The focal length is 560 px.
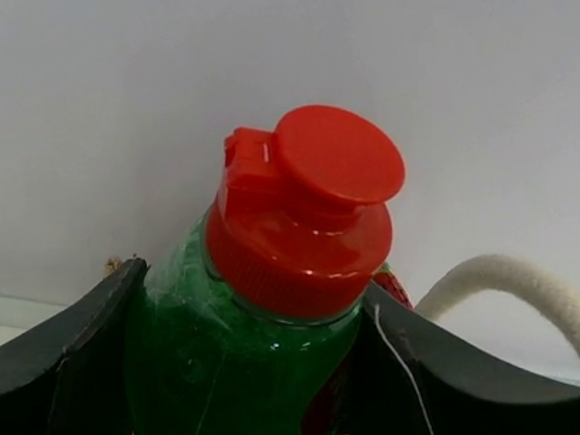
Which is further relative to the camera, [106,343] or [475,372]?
[106,343]

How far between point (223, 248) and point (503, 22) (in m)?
0.18

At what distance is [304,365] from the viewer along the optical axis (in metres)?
0.10

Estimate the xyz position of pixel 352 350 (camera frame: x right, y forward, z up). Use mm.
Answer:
(13, 119, -28)

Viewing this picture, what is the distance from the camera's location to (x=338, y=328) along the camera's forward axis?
99mm

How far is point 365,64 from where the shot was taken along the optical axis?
0.23 meters

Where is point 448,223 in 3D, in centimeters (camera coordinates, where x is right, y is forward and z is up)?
(8.5, 30.8, -0.3)

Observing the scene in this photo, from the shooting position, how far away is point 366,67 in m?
0.23

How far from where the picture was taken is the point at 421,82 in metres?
0.24

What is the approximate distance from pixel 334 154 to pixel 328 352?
36 mm

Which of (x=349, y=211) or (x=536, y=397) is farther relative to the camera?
(x=349, y=211)

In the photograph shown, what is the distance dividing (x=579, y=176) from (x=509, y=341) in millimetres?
168

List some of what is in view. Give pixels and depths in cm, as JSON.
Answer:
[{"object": "green red-capped bottle", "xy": [228, 415], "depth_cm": 9.8}]

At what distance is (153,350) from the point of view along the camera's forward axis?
0.10 meters

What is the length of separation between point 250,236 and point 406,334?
34 millimetres

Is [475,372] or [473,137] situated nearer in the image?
[475,372]

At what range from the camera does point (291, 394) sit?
98mm

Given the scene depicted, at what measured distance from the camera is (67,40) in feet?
0.71
